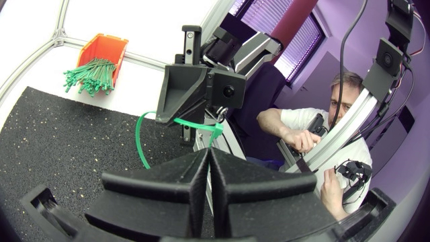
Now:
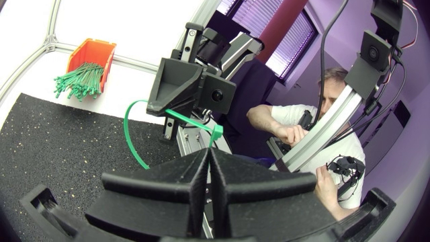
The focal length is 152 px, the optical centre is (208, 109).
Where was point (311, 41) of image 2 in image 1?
[318, 44]
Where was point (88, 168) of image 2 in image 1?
[99, 167]
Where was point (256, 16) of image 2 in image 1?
[264, 18]
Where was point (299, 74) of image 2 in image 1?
[306, 78]
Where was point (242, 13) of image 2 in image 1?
[250, 15]
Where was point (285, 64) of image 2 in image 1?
[292, 67]
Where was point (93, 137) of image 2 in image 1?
[104, 134]
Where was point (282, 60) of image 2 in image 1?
[289, 62]
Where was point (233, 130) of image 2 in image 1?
[242, 132]
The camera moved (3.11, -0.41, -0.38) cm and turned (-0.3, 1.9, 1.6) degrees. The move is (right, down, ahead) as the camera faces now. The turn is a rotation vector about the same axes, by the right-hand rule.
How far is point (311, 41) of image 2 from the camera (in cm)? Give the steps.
Same point in image 1: (318, 44)
Lens distortion: too large to triangulate
Estimated depth ≈ 311.4 cm
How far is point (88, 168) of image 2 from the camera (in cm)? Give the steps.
Same point in image 1: (99, 167)
Lens distortion: too large to triangulate
Estimated depth ≈ 23.9 cm
